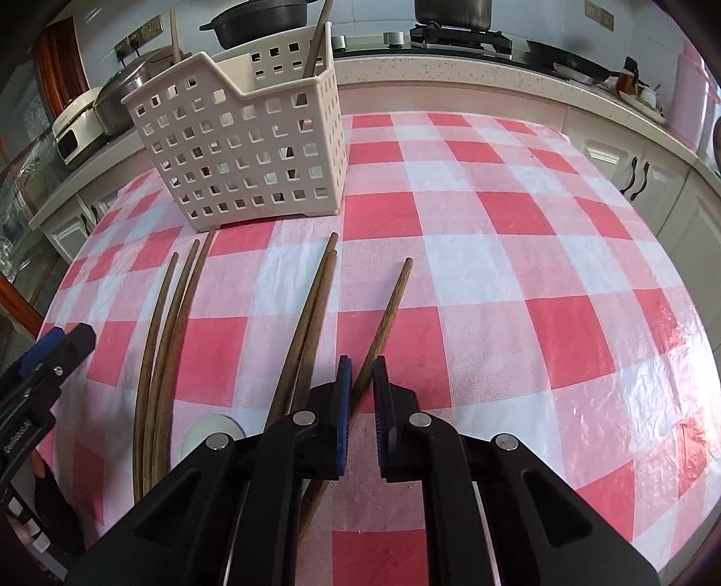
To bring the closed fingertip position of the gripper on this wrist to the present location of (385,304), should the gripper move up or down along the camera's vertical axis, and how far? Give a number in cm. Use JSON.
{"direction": "up", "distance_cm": 3.3}

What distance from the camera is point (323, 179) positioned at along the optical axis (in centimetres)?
18.1

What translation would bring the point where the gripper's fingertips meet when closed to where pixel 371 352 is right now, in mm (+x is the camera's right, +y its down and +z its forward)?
(4, -9, 11)

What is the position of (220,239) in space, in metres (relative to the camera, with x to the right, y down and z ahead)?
(-0.120, -0.050, 0.211)

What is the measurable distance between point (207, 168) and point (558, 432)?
0.281m

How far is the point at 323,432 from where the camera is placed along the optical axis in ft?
0.242

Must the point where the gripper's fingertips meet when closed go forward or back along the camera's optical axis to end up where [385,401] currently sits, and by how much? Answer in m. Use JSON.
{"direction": "back", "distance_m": 0.041}

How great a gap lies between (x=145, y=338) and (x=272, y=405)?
0.405ft

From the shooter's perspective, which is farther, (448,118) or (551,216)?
(448,118)

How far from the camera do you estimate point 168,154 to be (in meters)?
0.151

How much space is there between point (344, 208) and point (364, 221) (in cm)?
2.4

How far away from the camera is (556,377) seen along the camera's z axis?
0.119 meters

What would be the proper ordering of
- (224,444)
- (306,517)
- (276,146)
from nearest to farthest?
(224,444), (306,517), (276,146)

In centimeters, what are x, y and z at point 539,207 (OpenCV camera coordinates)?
(15.5, -7.9, 19.9)

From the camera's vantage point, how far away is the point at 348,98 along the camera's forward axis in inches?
13.42

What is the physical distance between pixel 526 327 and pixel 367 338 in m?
0.091

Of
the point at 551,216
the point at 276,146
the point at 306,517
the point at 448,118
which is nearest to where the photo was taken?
the point at 306,517

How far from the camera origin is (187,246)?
21.3 cm

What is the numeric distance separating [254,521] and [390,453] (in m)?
0.041

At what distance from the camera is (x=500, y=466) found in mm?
55

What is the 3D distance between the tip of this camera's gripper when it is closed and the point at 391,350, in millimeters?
21

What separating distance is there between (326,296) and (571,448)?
0.163m

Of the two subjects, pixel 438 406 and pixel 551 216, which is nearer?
pixel 438 406

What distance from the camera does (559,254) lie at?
0.166 meters

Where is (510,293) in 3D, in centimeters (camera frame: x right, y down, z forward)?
(9.0, -0.3, 15.2)

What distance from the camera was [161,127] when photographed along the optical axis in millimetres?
131

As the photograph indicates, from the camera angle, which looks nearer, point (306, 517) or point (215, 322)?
point (306, 517)
